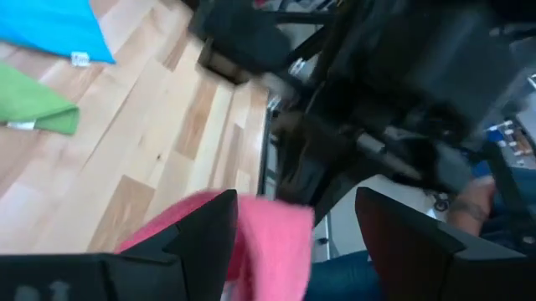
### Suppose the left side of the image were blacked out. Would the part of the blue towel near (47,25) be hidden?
Yes.

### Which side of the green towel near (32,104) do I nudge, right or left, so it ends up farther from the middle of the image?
Right.

